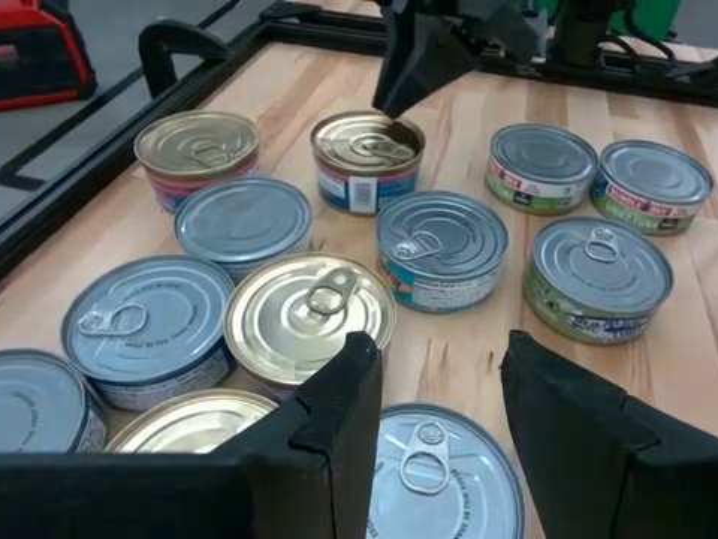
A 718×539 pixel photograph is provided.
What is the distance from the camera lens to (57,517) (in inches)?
1.51

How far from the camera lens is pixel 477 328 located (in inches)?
11.66

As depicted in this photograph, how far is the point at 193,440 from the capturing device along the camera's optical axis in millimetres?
205

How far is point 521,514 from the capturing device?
0.626 feet

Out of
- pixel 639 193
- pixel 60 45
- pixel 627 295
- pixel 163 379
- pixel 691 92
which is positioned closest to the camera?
pixel 163 379

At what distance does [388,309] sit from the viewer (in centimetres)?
25.5

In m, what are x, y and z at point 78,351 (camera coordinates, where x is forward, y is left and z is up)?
(0.249, 0.138, -0.040)

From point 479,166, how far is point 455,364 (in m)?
0.211

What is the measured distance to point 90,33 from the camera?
2734mm

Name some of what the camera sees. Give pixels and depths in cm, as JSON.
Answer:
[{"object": "silver-topped tin", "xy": [428, 464], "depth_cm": 20.8}]

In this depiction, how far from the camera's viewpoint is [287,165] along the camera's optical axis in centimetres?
42.1

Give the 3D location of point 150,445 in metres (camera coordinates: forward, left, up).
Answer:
(0.203, 0.085, -0.072)

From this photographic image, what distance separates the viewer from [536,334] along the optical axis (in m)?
0.293

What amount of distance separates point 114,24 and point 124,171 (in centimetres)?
298.7

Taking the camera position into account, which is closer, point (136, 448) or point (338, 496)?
point (338, 496)

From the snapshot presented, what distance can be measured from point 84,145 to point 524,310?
2112 millimetres

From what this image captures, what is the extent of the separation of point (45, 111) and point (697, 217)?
248.8 cm

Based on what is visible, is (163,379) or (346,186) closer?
(163,379)
